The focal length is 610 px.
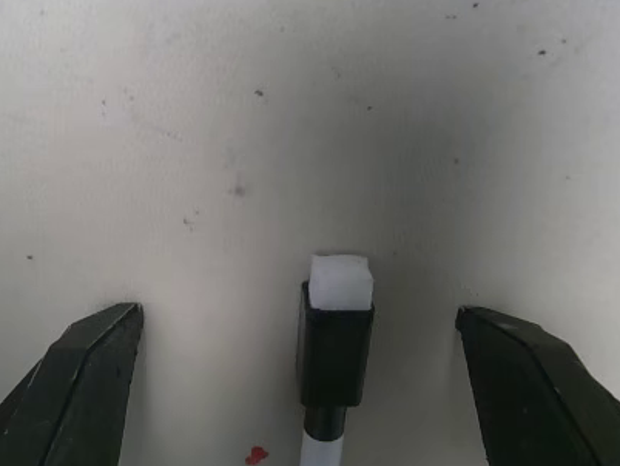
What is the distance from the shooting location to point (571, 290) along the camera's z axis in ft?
0.415

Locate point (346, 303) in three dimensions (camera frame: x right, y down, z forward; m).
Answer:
(0.007, 0.013, 0.114)

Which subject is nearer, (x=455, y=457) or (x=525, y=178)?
(x=525, y=178)

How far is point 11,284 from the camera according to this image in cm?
11.1

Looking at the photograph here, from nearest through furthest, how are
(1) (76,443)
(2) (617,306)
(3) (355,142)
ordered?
1. (1) (76,443)
2. (3) (355,142)
3. (2) (617,306)

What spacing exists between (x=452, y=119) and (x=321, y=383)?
0.054 m

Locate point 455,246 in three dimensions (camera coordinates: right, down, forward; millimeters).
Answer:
(27, 3, 119)

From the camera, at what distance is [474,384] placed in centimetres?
11.8

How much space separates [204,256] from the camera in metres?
0.113

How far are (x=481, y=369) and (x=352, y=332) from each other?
24mm

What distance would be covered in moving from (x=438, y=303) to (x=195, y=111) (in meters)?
0.060

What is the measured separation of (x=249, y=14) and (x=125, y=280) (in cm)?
5.2

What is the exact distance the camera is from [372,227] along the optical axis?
11.5cm

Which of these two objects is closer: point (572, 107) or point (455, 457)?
point (572, 107)

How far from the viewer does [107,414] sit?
0.319 ft

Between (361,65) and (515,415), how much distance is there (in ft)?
0.202

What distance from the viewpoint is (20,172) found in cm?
10.2

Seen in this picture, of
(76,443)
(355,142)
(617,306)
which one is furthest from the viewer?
(617,306)

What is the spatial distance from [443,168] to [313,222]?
0.080ft

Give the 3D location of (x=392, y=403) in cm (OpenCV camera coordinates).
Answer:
(1.8, 3.7, 13.5)

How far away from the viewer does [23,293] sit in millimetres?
112

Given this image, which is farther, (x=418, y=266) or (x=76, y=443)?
(x=418, y=266)

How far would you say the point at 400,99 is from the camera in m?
0.105
